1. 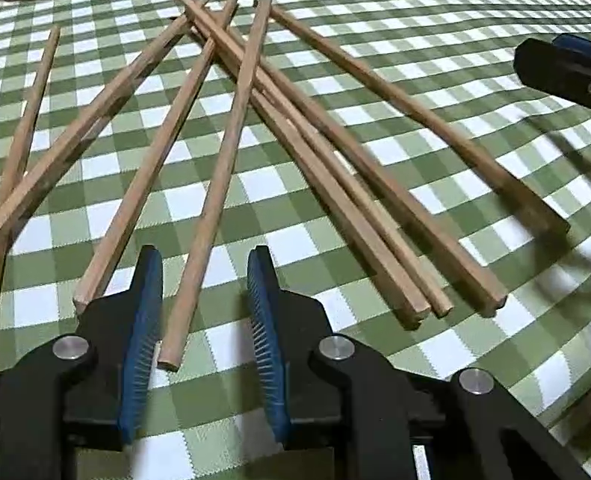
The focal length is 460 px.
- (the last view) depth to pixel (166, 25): 254 millimetres
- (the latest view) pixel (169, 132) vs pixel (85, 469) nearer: Pixel (85, 469)
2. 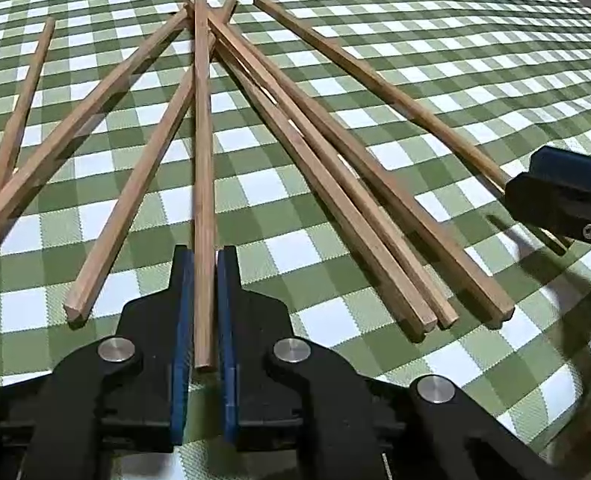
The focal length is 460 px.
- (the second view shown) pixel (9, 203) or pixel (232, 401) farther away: Pixel (9, 203)
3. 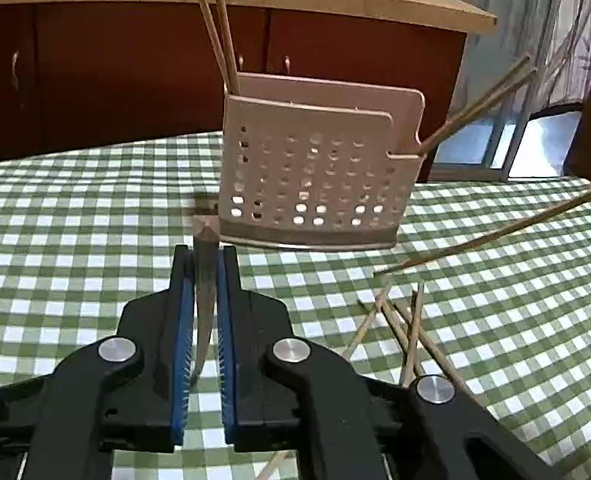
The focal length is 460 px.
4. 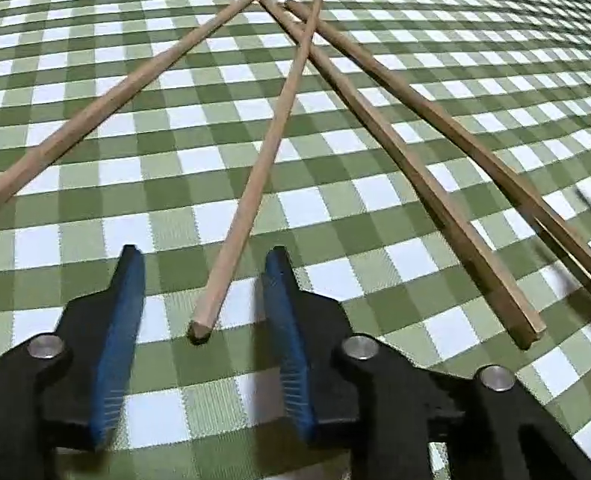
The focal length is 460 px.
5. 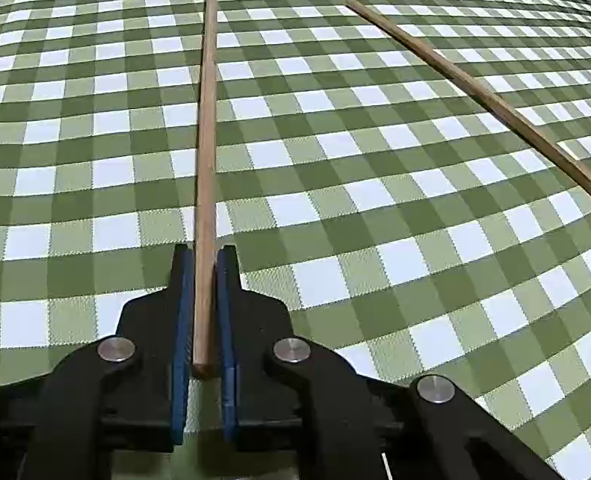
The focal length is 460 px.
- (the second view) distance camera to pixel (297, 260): 148 millimetres
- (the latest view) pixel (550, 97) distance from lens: 231 millimetres
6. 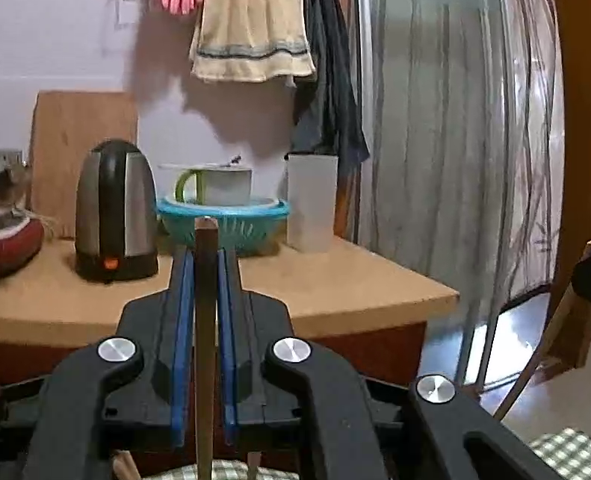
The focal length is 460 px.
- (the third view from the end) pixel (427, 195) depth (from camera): 164 millimetres
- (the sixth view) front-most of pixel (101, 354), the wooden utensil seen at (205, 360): Pixel (101, 354)
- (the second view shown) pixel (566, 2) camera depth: 423 millimetres
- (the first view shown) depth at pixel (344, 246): 158 millimetres
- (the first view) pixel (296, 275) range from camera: 149 millimetres
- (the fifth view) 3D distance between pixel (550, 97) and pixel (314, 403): 239 millimetres
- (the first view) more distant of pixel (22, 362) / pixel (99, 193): Pixel (99, 193)
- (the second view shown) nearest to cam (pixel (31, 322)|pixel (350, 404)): Pixel (350, 404)
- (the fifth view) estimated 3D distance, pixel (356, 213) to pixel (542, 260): 75 millimetres
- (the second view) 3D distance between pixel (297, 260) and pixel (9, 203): 95 millimetres
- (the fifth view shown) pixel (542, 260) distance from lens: 155 millimetres
